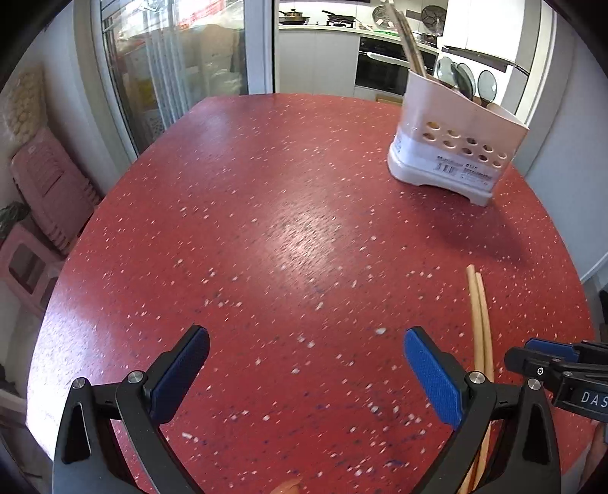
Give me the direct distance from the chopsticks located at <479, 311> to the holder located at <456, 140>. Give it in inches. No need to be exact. 7 inches
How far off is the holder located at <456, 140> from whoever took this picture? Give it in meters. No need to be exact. 0.19 meters
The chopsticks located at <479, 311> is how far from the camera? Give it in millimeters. 163 millimeters
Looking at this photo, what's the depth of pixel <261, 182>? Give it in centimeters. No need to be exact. 24 centimeters
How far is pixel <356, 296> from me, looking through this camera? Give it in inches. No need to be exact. 7 inches
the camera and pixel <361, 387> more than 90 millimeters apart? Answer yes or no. Yes
